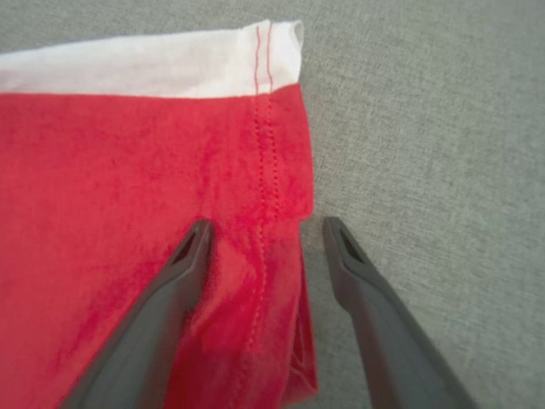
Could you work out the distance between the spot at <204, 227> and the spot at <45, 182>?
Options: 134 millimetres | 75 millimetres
75 millimetres
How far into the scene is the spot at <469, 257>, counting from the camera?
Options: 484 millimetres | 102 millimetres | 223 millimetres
102 millimetres
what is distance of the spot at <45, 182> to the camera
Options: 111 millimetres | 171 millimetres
111 millimetres
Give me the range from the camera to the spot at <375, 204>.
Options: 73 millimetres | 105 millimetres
105 millimetres
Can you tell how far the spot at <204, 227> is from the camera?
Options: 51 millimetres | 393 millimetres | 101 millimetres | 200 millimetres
101 millimetres
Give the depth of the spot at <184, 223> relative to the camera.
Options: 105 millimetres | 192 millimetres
105 millimetres
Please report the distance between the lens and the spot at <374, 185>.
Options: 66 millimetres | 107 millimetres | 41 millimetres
107 millimetres
